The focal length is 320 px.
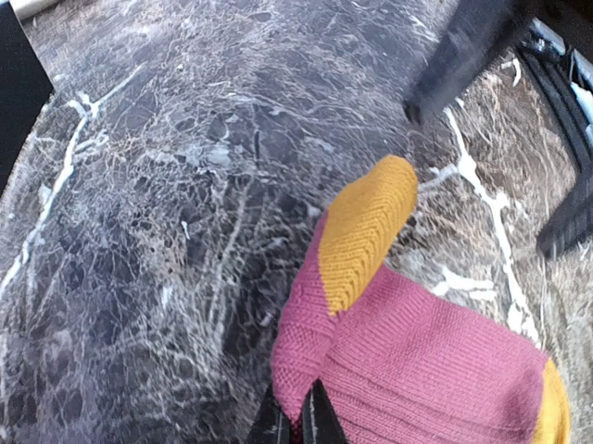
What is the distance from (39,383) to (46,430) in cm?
2.1

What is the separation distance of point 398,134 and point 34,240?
19.6 cm

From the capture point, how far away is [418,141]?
161 millimetres

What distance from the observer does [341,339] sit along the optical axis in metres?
0.11

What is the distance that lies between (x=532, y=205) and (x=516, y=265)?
4.6 centimetres

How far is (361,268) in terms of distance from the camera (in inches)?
3.85

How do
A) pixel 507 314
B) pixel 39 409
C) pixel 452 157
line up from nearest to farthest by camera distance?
1. pixel 39 409
2. pixel 507 314
3. pixel 452 157

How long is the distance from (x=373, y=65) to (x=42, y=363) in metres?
0.25

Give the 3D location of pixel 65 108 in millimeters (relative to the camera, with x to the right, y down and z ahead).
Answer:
(-139, -71, 155)

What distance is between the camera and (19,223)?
12.3cm

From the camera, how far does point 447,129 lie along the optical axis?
16.7 cm

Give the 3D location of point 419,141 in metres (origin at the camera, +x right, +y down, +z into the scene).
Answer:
(0.072, -0.045, 0.161)

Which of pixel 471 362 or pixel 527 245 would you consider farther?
pixel 527 245

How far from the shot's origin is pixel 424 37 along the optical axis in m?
0.21

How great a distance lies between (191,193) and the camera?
137 millimetres

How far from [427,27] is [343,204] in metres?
0.22

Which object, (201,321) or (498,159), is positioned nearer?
(201,321)

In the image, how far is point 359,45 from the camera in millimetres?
195

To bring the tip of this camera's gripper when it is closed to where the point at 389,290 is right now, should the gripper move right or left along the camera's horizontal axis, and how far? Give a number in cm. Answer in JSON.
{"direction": "right", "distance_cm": 3.9}

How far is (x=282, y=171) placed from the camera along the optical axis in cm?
14.5

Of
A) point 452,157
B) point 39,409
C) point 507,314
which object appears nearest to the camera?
point 39,409

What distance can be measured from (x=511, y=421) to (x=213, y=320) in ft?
0.46

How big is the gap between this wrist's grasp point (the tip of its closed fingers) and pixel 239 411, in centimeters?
2.7

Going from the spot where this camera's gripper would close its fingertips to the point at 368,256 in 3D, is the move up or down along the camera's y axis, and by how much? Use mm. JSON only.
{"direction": "up", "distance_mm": 43}

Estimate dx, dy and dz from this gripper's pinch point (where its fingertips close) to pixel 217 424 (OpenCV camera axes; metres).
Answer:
(-0.029, 0.020, 0.007)

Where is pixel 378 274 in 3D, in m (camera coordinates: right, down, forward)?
(0.037, 0.021, 0.125)

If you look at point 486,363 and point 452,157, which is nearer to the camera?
point 486,363
